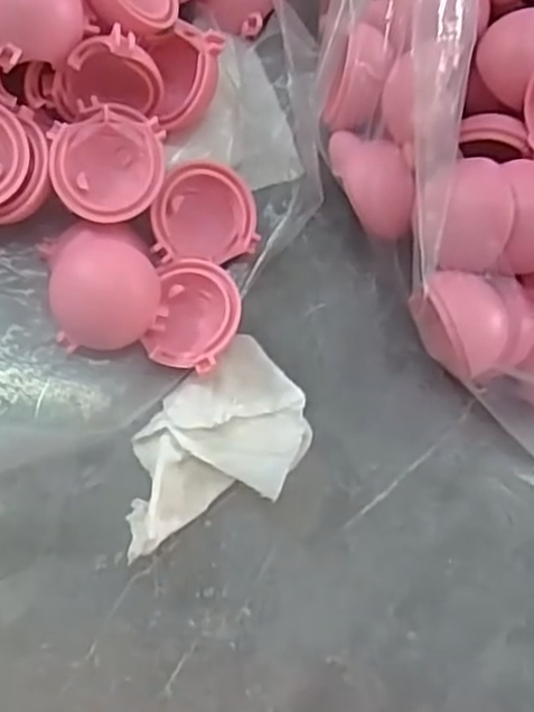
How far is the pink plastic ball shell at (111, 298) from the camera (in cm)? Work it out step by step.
Edges: (102, 237), (102, 350)
Actual span ≈ 3.1 cm
Span in the image = 350 - 237 = 113 px
Focal length ≈ 750 px
Depth = focal length × actual span / span in the image = 750 × 3.1 / 113 = 20.6 cm
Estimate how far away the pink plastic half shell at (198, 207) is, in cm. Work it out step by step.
Edges: (150, 212), (256, 212)
Actual span ≈ 3.0 cm
Span in the image = 256 - 150 = 106 px
Depth = focal length × actual span / span in the image = 750 × 3.0 / 106 = 21.2 cm
